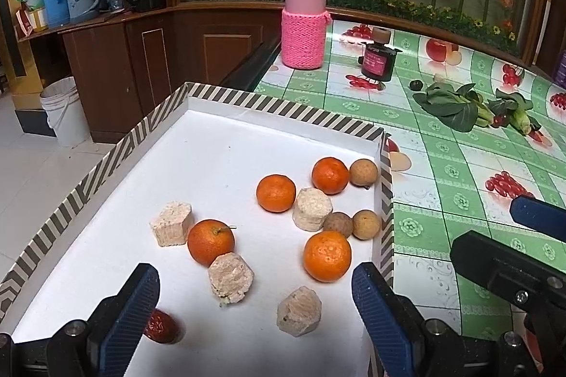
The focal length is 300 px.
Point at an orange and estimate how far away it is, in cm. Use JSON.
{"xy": [327, 250], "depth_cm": 18.3}
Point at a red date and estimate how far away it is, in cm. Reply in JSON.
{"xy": [161, 329], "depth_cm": 15.0}
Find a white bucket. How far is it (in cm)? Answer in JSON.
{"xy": [61, 102], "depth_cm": 144.4}
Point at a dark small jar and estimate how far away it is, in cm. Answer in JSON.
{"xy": [378, 61], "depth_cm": 44.7}
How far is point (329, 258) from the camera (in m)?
0.181
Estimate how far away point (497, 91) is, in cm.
42.1
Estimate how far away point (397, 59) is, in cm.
54.2
